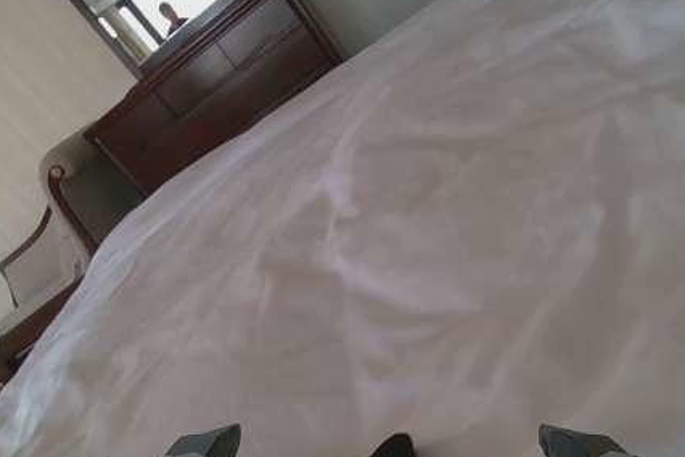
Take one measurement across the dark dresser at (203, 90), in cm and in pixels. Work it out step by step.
Real size ≈ 112.5 cm
Edge pixels: (111, 157), (310, 15)
Size in pixels = √((310 − 111)² + (157 − 15)²) = 244 px
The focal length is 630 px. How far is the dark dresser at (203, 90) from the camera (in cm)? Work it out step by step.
Depth = focal length × real size ÷ size in pixels = 630 × 112.5 ÷ 244 = 290.5 cm
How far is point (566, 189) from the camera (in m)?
0.387
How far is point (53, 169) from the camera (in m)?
2.680
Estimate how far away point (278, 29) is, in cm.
269.8
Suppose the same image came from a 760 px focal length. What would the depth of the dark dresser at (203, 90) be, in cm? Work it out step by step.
Depth = focal length × real size ÷ size in pixels = 760 × 112.5 ÷ 244 = 350.4 cm
